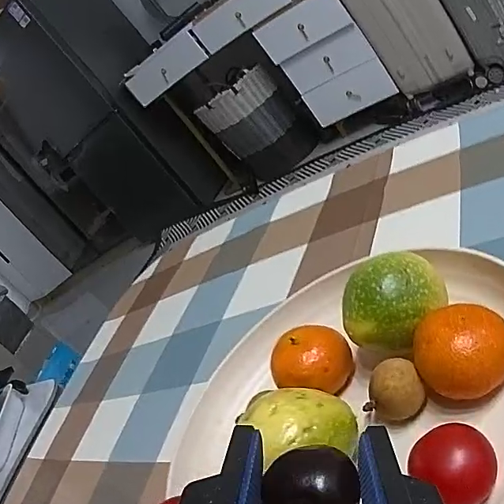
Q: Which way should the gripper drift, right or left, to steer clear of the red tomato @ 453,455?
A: left
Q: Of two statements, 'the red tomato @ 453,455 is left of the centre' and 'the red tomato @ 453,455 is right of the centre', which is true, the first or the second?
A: the second
